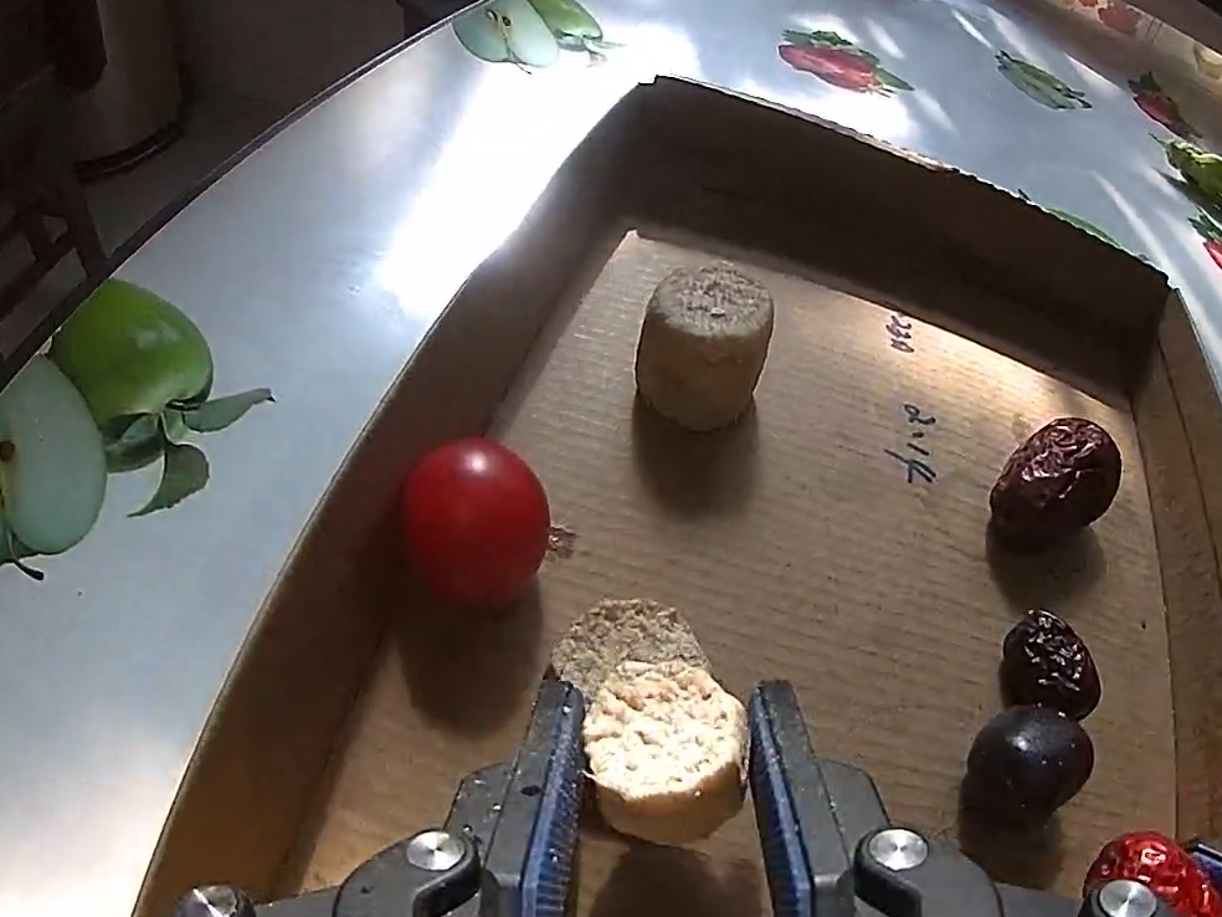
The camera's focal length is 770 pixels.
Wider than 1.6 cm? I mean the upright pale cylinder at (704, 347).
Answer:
yes
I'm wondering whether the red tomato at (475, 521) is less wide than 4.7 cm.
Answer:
yes
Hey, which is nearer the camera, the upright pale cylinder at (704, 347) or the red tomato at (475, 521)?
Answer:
The red tomato is the nearer one.
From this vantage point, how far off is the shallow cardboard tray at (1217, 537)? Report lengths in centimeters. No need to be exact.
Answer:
I'd say 18 cm.
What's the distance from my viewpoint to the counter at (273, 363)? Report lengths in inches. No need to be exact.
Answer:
7 in from the camera.
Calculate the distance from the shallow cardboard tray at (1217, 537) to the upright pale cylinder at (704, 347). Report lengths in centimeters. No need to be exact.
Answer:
Around 16 cm.
